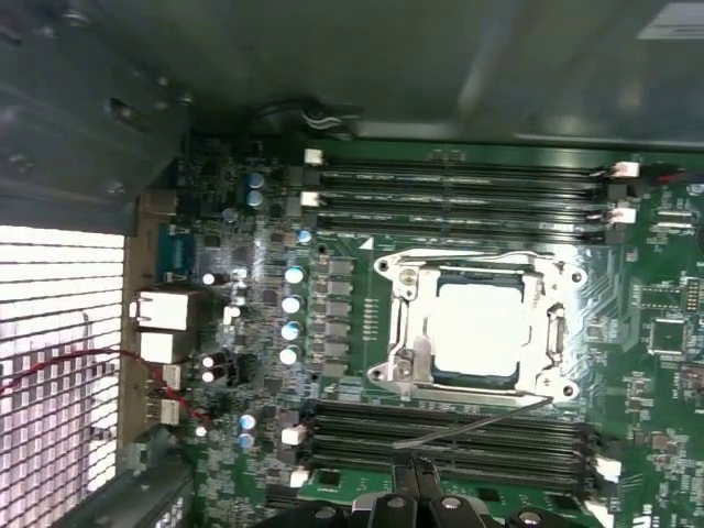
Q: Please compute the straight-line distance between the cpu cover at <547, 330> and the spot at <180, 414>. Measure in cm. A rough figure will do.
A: It's about 19 centimetres.
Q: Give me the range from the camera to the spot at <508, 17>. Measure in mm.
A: The spot at <508, 17> sits about 113 millimetres away.
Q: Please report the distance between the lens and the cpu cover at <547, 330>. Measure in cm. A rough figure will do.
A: I'd say 21 centimetres.
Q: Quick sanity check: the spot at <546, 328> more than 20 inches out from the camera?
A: No.
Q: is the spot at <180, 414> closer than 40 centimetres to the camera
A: Yes.
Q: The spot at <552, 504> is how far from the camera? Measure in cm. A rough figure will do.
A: Close to 21 centimetres.
